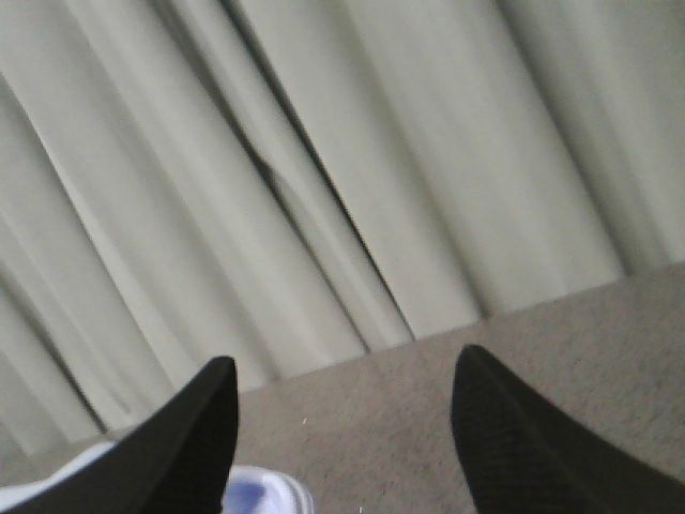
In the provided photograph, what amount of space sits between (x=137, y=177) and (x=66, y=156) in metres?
0.100

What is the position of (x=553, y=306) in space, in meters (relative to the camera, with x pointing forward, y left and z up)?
(0.599, -0.236, -0.069)

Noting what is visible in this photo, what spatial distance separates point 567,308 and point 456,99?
0.263 meters

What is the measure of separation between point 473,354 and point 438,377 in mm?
499

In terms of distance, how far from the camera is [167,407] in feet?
0.293

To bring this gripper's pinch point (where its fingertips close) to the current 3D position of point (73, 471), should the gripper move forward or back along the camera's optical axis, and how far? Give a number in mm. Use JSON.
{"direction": "forward", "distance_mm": 131}

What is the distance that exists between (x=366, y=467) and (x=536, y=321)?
24.7cm

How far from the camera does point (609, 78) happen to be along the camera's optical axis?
515mm

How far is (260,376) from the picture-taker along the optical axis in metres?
0.829

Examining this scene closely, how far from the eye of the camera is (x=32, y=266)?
2.937ft

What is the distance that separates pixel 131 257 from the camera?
2.610 feet

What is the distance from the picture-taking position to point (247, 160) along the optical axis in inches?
28.09

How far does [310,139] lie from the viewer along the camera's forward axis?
2.124 ft

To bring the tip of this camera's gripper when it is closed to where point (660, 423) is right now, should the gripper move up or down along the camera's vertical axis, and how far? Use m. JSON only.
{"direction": "down", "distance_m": 0.096}

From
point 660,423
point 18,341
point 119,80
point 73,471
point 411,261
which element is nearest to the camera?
point 73,471

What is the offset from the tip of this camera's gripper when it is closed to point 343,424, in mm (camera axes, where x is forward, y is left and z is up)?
(478, 5, -171)

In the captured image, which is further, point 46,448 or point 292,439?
point 46,448

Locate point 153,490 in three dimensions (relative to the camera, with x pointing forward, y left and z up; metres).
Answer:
(0.067, 0.024, -0.031)

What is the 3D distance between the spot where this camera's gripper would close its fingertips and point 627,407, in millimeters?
377

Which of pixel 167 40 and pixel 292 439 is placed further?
pixel 167 40

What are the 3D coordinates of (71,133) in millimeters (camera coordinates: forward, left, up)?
(743, 387, 158)

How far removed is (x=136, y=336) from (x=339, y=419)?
452 millimetres

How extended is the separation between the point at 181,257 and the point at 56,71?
304mm

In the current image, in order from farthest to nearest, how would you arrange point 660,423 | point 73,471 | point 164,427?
point 660,423, point 73,471, point 164,427

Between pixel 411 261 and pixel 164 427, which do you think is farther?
pixel 411 261

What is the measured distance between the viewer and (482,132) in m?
0.582

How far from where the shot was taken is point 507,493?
85 millimetres
